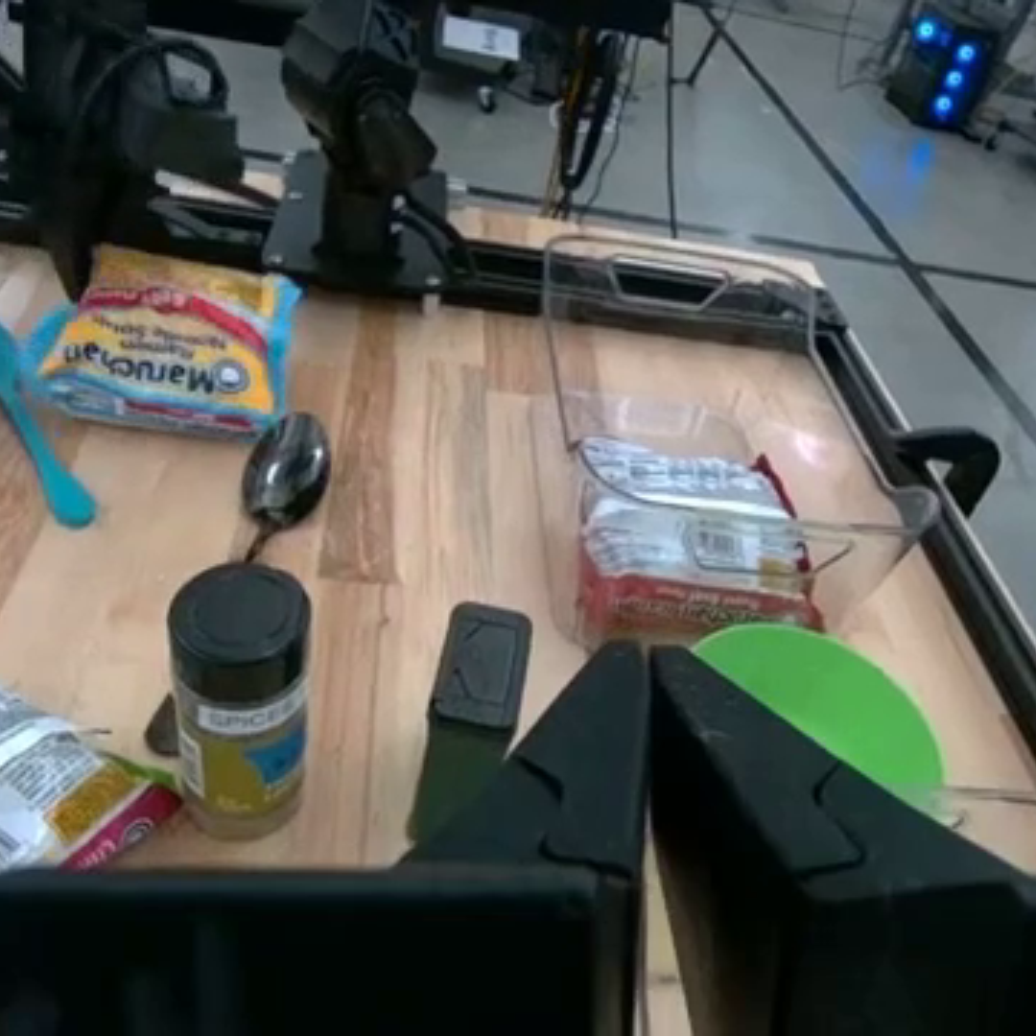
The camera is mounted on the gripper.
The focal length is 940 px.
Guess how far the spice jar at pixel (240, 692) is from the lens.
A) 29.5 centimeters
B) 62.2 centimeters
A
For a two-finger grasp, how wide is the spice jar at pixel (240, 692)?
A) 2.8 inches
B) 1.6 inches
B
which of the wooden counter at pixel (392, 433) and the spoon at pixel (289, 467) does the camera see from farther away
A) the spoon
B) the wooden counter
B
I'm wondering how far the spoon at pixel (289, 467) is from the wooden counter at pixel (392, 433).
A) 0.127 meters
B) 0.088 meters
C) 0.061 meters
B
